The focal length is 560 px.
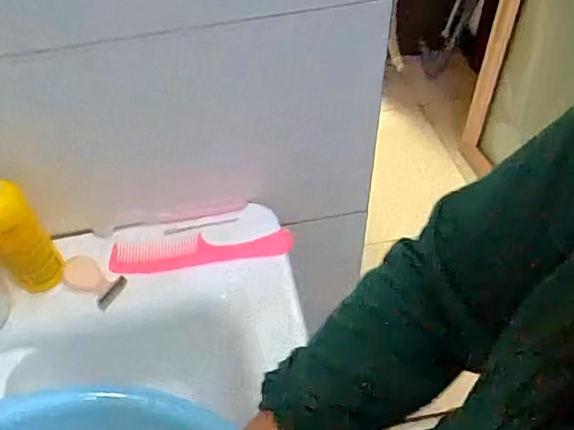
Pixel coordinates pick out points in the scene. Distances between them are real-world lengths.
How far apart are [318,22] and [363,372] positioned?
1.079ft

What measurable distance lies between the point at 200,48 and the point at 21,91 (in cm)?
18.1

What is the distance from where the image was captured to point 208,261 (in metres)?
0.64

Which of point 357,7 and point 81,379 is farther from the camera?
point 81,379

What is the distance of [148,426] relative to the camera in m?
0.49

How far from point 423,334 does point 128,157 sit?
0.41 meters

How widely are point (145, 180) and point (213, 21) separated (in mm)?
218

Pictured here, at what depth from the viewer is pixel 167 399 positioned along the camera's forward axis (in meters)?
0.49

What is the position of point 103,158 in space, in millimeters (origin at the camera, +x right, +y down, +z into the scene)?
(-206, -63, 620)

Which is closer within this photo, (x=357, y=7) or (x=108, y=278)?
(x=357, y=7)

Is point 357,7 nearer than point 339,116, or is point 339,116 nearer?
point 357,7

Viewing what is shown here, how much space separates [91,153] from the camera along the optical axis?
24.04 inches

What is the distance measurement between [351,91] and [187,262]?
26.7 cm

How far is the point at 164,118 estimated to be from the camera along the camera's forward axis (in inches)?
23.59

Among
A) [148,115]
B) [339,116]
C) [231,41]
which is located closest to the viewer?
[231,41]

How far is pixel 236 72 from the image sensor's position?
566mm

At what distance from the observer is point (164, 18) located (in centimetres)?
49.5

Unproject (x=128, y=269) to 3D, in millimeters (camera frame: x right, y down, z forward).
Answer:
(-182, 63, 636)

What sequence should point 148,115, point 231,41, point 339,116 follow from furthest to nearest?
point 339,116 → point 148,115 → point 231,41

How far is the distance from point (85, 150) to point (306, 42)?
0.27m

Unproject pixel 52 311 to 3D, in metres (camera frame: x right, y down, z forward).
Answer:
(-0.256, 0.105, 0.601)

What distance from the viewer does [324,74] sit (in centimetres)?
59.4

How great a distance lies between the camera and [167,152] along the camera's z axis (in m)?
0.63
